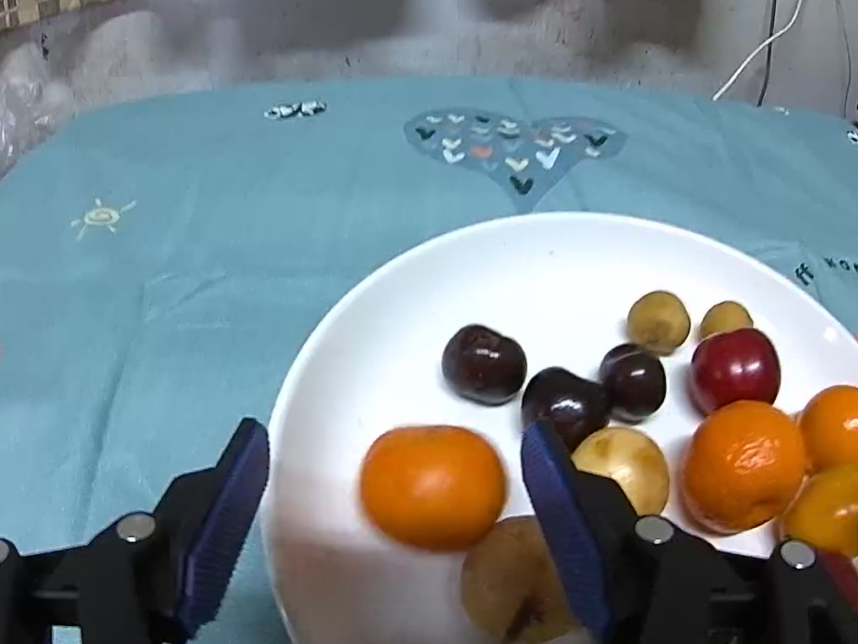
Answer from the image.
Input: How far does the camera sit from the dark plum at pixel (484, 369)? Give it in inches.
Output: 7.2 in
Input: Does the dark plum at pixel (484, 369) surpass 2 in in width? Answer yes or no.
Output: no
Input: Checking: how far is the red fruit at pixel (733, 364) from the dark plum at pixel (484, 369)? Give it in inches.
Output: 3.7 in
